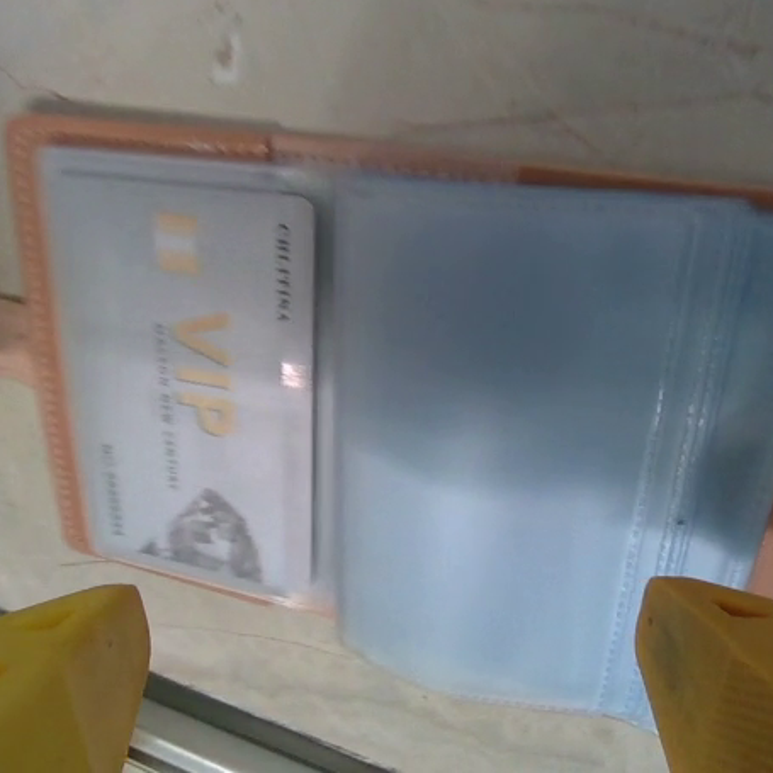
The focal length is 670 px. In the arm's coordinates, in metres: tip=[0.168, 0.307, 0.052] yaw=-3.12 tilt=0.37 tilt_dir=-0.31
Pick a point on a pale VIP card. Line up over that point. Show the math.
Pale VIP card: at (180, 276)
Spot straight below the gripper: (446, 510)
Gap right in the picture ~ -0.053 m
Gap up in the picture ~ 0.039 m
Picture right, in the arm's axes = (cos(yaw), sin(yaw)) = (cos(-3.12), sin(-3.12)) = (-1.000, -0.022)
Picture up, in the arm's axes = (-sin(yaw), cos(yaw)) = (0.022, -1.000)
Move = gap right * picture right + gap up * picture up = -0.053 * (-1.000, -0.022) + 0.039 * (0.022, -1.000) = (0.054, -0.038) m
New position = tip + move = (0.168, 0.307) + (0.054, -0.038) = (0.222, 0.269) m
Length of the move = sqrt(0.054**2 + (-0.038)**2) = 0.066 m
Already lined up (within 0.02 m)? 0.066 >= 0.02, so no
